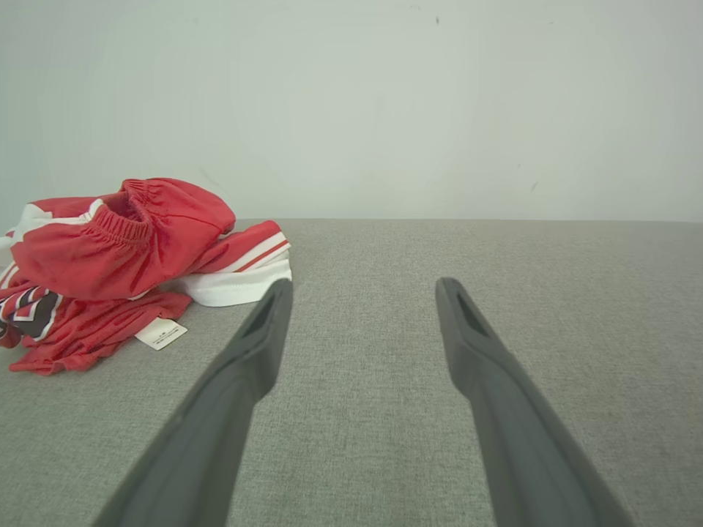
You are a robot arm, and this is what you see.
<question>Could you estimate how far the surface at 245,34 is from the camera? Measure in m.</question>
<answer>0.568 m</answer>
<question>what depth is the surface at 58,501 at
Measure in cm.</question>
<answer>19.0 cm</answer>
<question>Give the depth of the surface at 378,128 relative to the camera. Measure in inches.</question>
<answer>24.1 in</answer>
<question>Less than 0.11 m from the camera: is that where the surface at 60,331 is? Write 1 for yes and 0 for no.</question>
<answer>0</answer>
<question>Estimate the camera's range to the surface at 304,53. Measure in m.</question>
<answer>0.573 m</answer>
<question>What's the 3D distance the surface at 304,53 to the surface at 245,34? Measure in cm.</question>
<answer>9.5 cm</answer>
